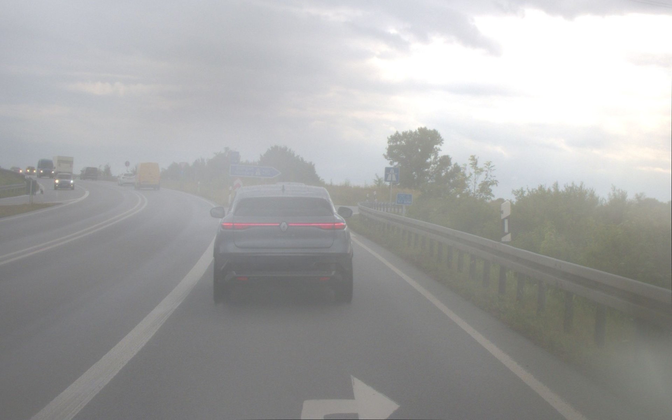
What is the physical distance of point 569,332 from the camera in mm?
12917

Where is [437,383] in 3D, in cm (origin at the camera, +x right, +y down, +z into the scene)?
(81, 138, 934)

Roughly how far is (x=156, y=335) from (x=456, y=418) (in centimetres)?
494

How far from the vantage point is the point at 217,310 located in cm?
1384

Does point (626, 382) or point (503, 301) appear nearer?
point (626, 382)

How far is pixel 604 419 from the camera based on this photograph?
25.6 ft

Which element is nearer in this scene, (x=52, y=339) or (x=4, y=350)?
(x=4, y=350)

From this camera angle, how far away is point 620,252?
17.1m

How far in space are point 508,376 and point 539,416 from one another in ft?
5.29

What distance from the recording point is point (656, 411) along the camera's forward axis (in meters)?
8.29

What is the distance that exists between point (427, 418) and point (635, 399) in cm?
193

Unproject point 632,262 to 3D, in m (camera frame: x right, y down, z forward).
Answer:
(3.98, 0.75, 15.94)

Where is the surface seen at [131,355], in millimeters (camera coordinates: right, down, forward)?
(-1784, 1309, 10591)

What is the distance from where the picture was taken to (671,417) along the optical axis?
8.07 meters

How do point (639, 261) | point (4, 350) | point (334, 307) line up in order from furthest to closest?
point (639, 261) > point (334, 307) > point (4, 350)

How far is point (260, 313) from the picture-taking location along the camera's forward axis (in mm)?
13812

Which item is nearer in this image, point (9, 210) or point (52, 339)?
point (52, 339)

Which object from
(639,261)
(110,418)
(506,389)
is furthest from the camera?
(639,261)

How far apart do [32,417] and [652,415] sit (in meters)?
4.11

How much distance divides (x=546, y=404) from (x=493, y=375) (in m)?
1.27

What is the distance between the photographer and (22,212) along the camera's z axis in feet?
158

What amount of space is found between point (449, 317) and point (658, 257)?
12.0 feet

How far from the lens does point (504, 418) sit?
25.7 ft
